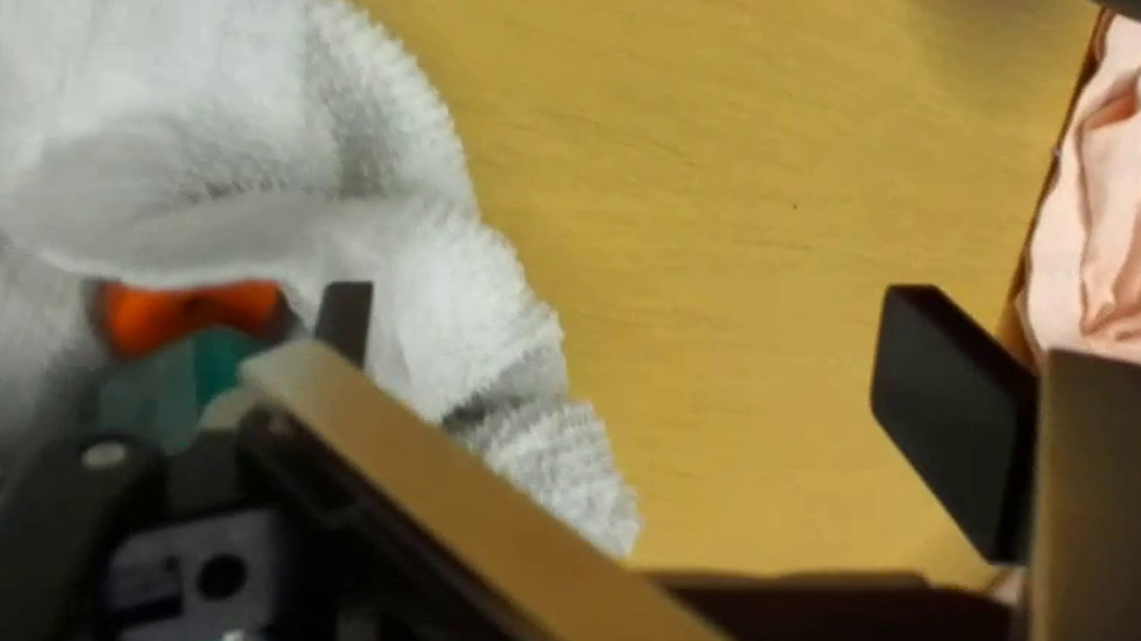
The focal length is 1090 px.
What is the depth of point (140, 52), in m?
0.21
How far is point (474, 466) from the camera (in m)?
0.10
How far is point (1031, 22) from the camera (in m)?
0.41
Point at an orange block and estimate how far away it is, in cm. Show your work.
Position in the image: (180, 315)
Opposite edges: (103, 320), (278, 320)
Size in the image = 278 − 103 = 175 px
True size ≈ 3.7 cm
Depth = focal length × true size ÷ size in the image = 1090 × 3.7 ÷ 175 = 23.0 cm
